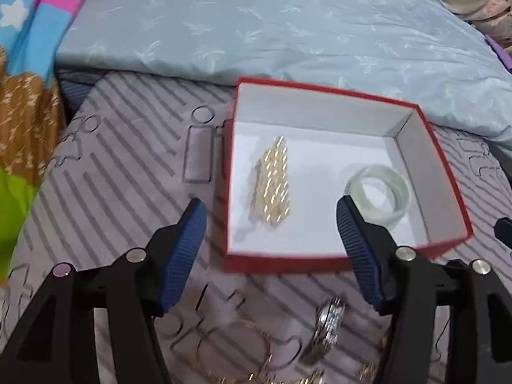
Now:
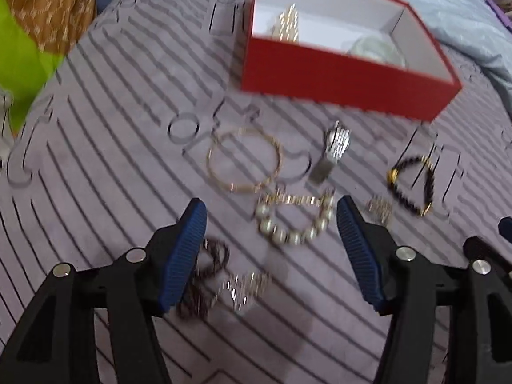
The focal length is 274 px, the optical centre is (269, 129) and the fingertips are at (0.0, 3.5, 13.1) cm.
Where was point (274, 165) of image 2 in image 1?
[264, 355]
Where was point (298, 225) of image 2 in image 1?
out of view
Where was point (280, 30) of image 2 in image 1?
[266, 181]
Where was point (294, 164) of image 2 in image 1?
[284, 350]
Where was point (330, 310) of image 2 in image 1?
out of view
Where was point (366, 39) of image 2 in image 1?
[367, 170]
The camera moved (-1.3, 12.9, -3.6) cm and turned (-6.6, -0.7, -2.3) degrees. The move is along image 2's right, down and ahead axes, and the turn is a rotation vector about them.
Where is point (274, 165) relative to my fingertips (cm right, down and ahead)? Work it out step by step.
Same point in image 1: (264, 355)
Lens distortion: too large to triangulate
Depth by eye ≈ 21.7 cm
Right of the camera = (x - centre x) · depth / focal length = (274 - 269) · 21.7 / 274 = 0.4 cm
Down from the camera = (y - centre y) · depth / focal length = (165 - 129) · 21.7 / 274 = 2.9 cm
Offset = (right, down, depth) - fingertips = (0.4, 2.9, 21.7) - (0.0, 3.5, 13.1) = (0.4, -0.6, 8.6) cm
Is that point where the fingertips would close? no
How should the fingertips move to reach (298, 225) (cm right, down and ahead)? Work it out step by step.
Same point in image 1: out of view, so can't triangulate
Depth by eye ≈ 19.1 cm
Right of the camera ≈ 2.1 cm
Down from the camera ≈ 7.0 cm
Offset = (right, down, depth) - fingertips = (2.1, 7.0, 19.1) - (0.0, 3.5, 13.1) = (2.1, 3.5, 6.0) cm
Is that point where the fingertips would close? no
